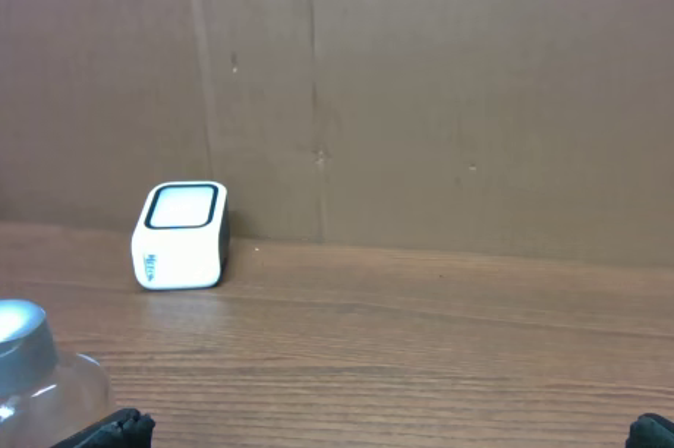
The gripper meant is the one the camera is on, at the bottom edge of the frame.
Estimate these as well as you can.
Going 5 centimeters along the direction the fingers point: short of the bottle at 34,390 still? yes
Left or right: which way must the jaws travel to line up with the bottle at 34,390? left
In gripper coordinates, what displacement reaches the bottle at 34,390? 13.9 centimeters left, 4.7 centimeters down, 6.9 centimeters forward
